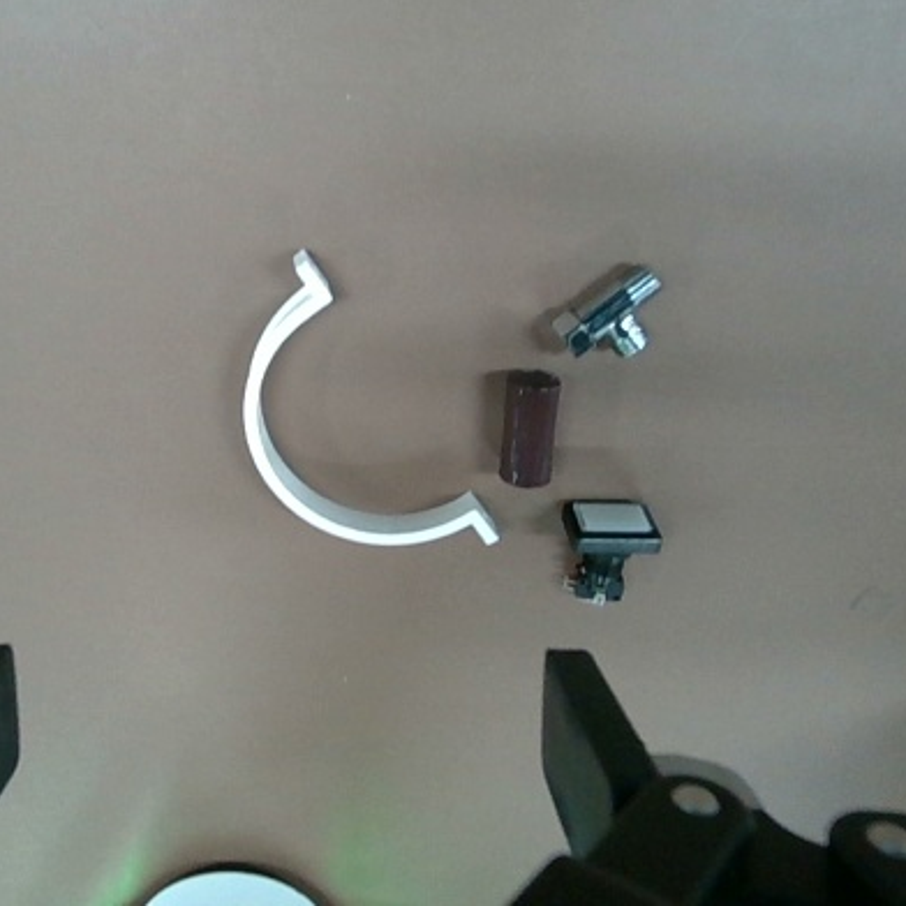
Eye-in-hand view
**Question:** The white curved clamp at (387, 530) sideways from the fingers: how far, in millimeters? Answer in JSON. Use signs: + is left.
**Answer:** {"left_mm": -40}

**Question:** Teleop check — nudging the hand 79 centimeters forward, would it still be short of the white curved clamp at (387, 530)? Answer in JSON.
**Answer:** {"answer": false}

